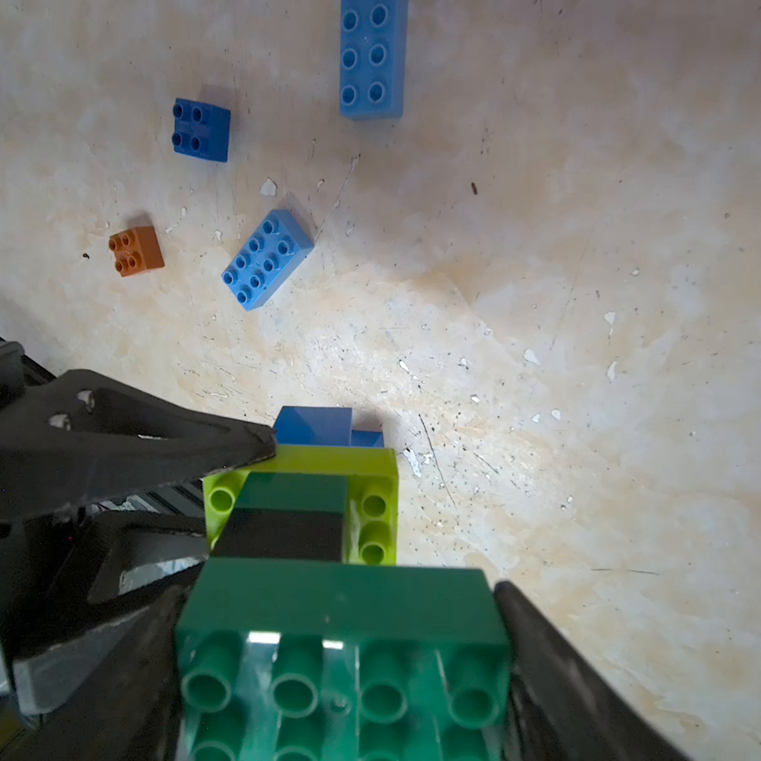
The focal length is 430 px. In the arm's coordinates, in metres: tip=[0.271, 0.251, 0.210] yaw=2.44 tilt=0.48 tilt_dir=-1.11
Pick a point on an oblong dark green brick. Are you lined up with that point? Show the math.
Oblong dark green brick: pixel (342, 659)
Spot straight below the gripper: (339, 610)
Gap right in the image ≈ 0.006 m
Gap up in the image ≈ 0.002 m
Image right, in the arm's axes = (cos(yaw), sin(yaw)) = (cos(2.44), sin(2.44)) = (-0.764, 0.645)
Image up, in the arm's axes = (-sin(yaw), cos(yaw)) = (-0.645, -0.764)
Move = gap right * image right + gap up * image up = 0.006 * (-0.764, 0.645) + 0.002 * (-0.645, -0.764) = (-0.006, 0.002) m
New position = tip + move = (0.271, 0.251) + (-0.006, 0.002) = (0.265, 0.253) m
Distance to move = sqrt((-0.006)^2 + 0.002^2) = 0.006 m
Lined up (within 0.02 m)? 0.006 < 0.02, so yes
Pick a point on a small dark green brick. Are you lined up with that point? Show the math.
Small dark green brick: pixel (295, 491)
Spot straight below the gripper: (339, 610)
Gap right in the image ≈ -0.029 m
Gap up in the image ≈ 0.006 m
Image right, in the arm's axes = (cos(yaw), sin(yaw)) = (cos(2.44), sin(2.44)) = (-0.764, 0.645)
Image up, in the arm's axes = (-sin(yaw), cos(yaw)) = (-0.645, -0.764)
Move = gap right * image right + gap up * image up = -0.029 * (-0.764, 0.645) + 0.006 * (-0.645, -0.764) = (0.018, -0.023) m
New position = tip + move = (0.271, 0.251) + (0.018, -0.023) = (0.289, 0.228) m
Distance to move = sqrt(0.018^2 + (-0.023)^2) = 0.029 m
Lined up (within 0.02 m)? 0.029 >= 0.02, so no
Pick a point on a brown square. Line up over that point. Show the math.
Brown square: pixel (135, 250)
Spot straight below the gripper: (339, 610)
Gap right in the image ≈ -0.264 m
Gap up in the image ≈ 0.064 m
Image right, in the arm's axes = (cos(yaw), sin(yaw)) = (cos(2.44), sin(2.44)) = (-0.764, 0.645)
Image up, in the arm's axes = (-sin(yaw), cos(yaw)) = (-0.645, -0.764)
Move = gap right * image right + gap up * image up = -0.264 * (-0.764, 0.645) + 0.064 * (-0.645, -0.764) = (0.160, -0.219) m
New position = tip + move = (0.271, 0.251) + (0.160, -0.219) = (0.431, 0.032) m
Distance to move = sqrt(0.160^2 + (-0.219)^2) = 0.271 m
Already lined up (within 0.02 m)? 0.271 >= 0.02, so no
